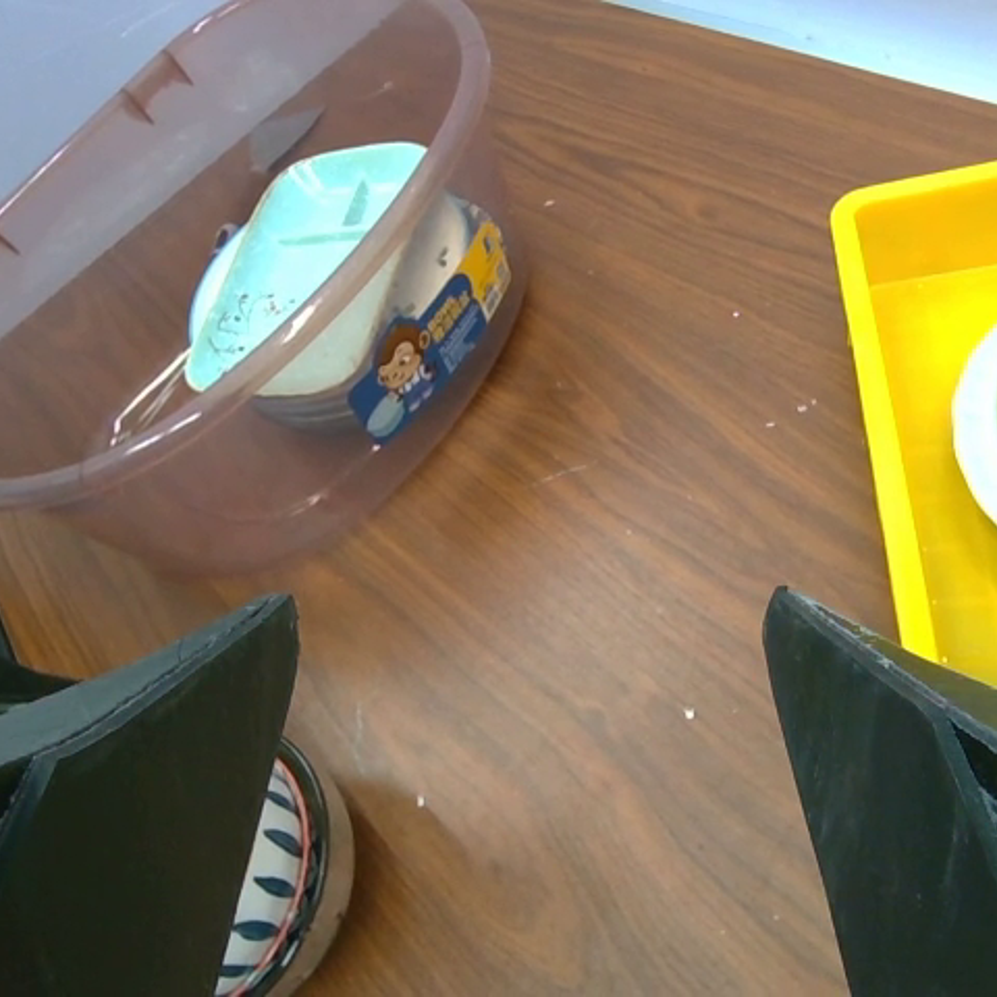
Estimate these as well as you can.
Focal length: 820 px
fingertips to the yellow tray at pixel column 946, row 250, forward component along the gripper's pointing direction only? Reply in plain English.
31 centimeters forward.

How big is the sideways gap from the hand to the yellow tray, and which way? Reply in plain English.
22 centimeters to the right or so.

